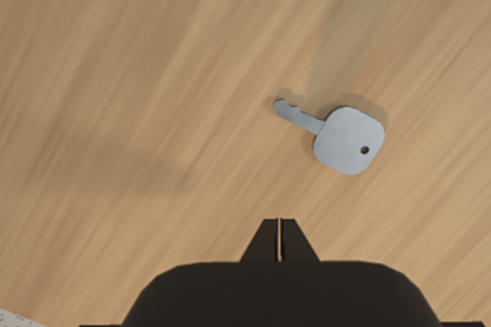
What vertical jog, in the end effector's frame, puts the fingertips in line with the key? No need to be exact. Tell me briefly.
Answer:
Nudge it 3 cm up.
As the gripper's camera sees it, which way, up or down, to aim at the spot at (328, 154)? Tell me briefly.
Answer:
Camera frame says up.
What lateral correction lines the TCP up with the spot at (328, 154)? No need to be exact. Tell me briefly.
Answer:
Just about 2 cm to the right.
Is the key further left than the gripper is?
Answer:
No
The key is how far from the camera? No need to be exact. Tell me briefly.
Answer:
Maybe 15 cm.
